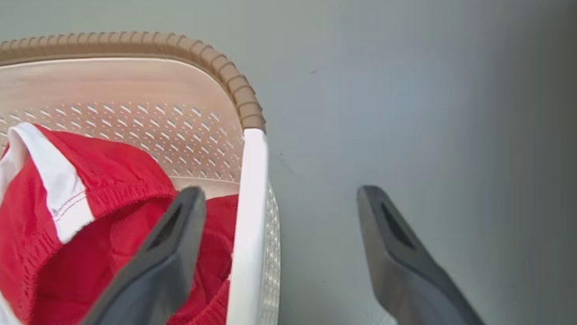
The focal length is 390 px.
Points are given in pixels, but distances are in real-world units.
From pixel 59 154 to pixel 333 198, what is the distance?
0.178 m

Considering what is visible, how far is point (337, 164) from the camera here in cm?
29.0

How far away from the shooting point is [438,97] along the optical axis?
11.79 inches

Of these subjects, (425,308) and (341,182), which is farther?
(341,182)

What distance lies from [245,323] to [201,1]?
0.350 m

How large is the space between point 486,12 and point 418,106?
104 millimetres

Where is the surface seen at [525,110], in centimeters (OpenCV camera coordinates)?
(17.0, -3.7, 28.3)

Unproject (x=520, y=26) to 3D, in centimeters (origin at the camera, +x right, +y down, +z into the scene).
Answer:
(18.3, -10.7, 31.1)

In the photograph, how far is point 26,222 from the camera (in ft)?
0.629

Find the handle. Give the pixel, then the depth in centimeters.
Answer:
(248,261), 12.6 centimeters

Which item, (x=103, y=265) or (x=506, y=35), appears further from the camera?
(x=506, y=35)

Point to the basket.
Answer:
(41, 42)

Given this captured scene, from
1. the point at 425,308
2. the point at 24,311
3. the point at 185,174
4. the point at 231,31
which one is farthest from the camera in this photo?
the point at 231,31

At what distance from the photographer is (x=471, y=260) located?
249 millimetres

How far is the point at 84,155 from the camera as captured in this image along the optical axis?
0.208 metres

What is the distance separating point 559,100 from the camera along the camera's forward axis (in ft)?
0.923

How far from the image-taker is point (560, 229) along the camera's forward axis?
0.248m

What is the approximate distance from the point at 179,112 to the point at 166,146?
0.033m

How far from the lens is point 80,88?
219mm
